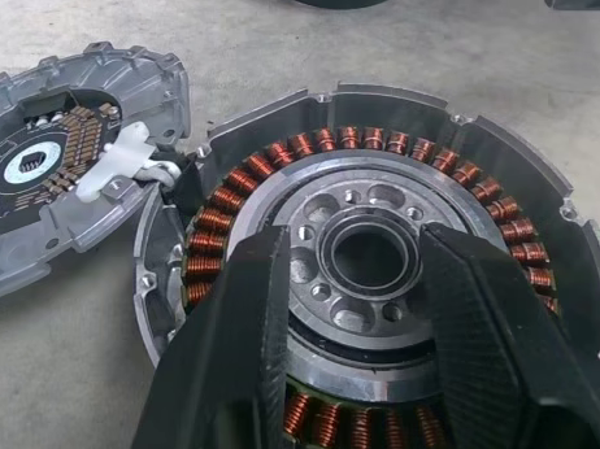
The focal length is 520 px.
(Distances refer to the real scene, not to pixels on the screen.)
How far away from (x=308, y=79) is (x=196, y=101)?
37mm

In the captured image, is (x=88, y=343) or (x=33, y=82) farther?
(x=33, y=82)

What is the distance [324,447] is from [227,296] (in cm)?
3.1

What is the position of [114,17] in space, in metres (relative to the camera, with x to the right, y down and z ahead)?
(-0.068, -0.076, 0.183)

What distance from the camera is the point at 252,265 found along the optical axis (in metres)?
0.077

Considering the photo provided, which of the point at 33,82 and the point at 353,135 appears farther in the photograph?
the point at 33,82

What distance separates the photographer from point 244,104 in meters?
0.158

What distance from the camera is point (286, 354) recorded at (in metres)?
0.089

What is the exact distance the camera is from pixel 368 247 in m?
0.105

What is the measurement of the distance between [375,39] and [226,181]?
9.6 cm

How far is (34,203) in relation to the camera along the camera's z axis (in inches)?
4.46

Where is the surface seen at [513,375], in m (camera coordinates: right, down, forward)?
(0.024, 0.017, 0.058)

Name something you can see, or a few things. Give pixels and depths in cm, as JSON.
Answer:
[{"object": "small white connector", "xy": [121, 161], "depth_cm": 10.8}]

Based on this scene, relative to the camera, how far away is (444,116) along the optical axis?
0.119 m

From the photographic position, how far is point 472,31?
0.597 feet

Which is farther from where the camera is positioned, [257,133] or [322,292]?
[257,133]

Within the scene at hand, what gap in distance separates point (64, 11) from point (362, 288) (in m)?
0.161

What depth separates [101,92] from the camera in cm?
13.6
